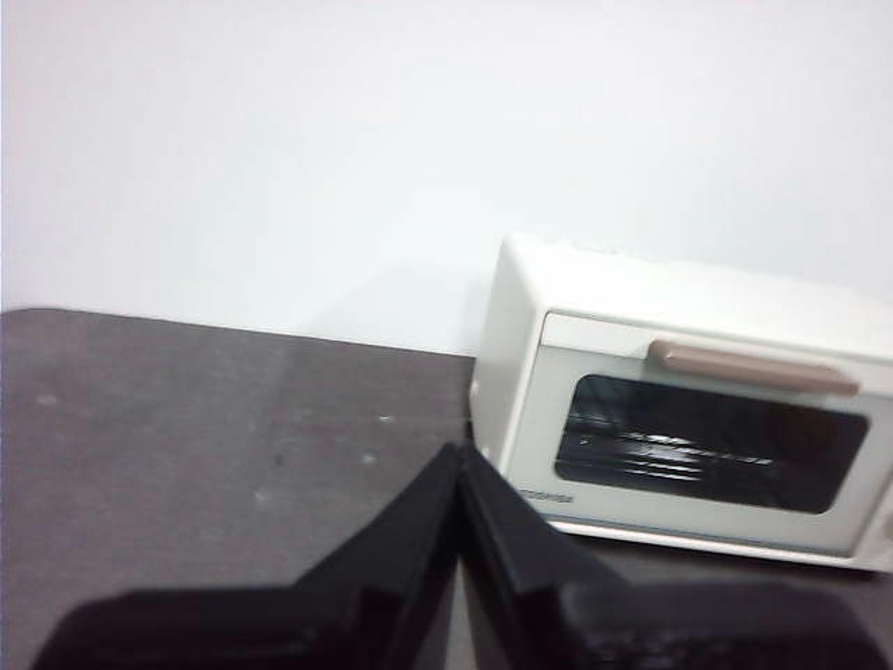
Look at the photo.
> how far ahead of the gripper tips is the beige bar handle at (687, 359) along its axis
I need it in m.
0.27
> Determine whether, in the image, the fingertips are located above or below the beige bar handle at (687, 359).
below
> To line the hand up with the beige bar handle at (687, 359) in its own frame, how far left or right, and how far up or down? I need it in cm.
right by 15, down by 8
